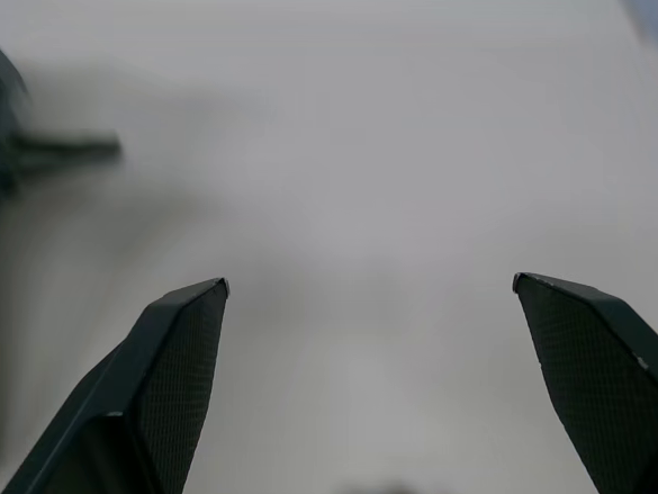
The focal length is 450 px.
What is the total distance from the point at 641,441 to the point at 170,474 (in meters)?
0.070

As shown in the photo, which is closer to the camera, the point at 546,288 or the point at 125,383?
the point at 125,383

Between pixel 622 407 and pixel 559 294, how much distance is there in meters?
0.024

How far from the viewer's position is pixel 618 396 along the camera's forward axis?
0.223 ft

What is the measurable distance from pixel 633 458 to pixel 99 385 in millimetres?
78

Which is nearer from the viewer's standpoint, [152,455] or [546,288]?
[152,455]

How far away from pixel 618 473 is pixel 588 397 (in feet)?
0.039

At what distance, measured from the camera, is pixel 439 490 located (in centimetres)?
17.5

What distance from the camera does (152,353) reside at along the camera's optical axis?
0.065 m

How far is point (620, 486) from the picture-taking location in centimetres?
6.8

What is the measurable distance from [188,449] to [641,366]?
0.239 ft

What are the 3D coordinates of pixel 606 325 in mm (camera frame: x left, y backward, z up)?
(-45, -71, -13)

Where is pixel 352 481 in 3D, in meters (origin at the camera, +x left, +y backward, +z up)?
(-0.010, -0.178, -0.095)

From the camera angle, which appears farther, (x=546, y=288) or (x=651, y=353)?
(x=546, y=288)

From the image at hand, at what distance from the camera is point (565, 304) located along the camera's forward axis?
0.083m

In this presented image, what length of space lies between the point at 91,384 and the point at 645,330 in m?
0.085

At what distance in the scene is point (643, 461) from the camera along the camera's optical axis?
0.208 feet

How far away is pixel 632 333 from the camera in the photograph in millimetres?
69

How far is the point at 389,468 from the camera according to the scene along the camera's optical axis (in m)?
0.181

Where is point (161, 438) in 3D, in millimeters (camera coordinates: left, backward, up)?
(25, -66, -29)

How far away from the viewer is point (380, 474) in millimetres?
180
